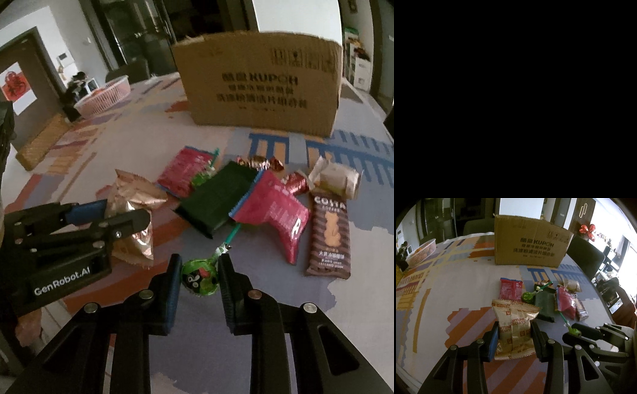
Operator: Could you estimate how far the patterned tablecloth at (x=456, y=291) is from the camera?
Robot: 20.2 centimetres.
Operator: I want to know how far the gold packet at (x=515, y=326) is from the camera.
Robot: 10.6 centimetres.
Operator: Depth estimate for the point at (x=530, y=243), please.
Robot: 22.0 centimetres.
